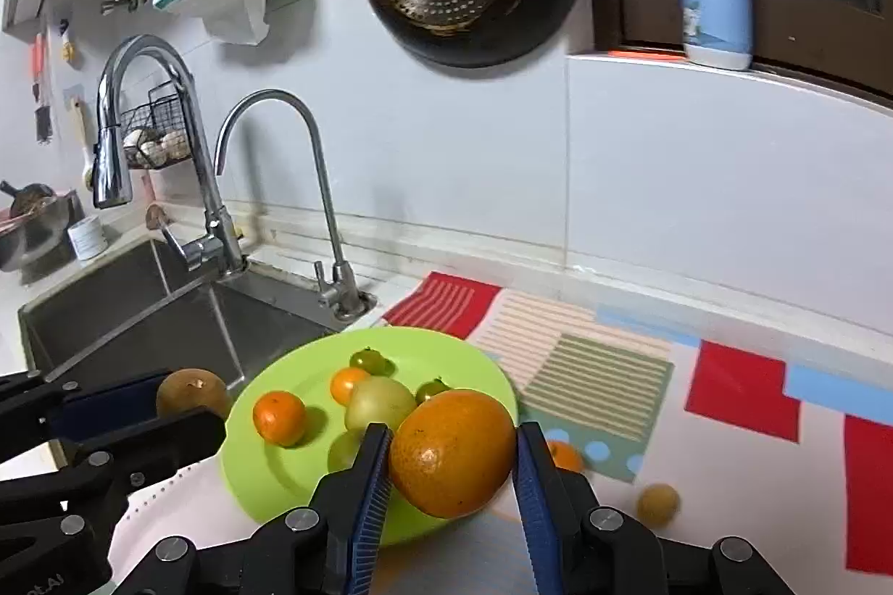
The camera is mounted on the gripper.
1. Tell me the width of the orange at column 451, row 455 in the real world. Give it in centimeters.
Maybe 2.9 cm.
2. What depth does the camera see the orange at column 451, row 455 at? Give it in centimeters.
Estimated at 10.1 cm.
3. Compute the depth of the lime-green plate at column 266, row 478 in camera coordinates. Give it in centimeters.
Close to 27.3 cm.
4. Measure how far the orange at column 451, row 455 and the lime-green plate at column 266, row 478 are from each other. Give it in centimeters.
Close to 22.8 cm.
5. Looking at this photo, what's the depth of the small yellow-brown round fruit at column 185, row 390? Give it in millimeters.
137 mm from the camera.
